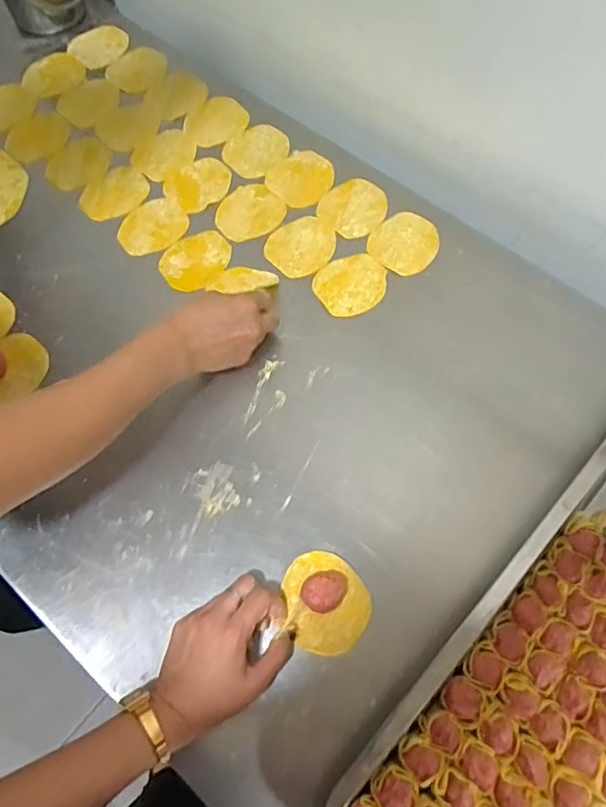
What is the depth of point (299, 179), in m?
0.698
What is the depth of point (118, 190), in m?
0.689
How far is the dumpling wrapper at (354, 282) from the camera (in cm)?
63.4
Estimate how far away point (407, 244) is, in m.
0.654
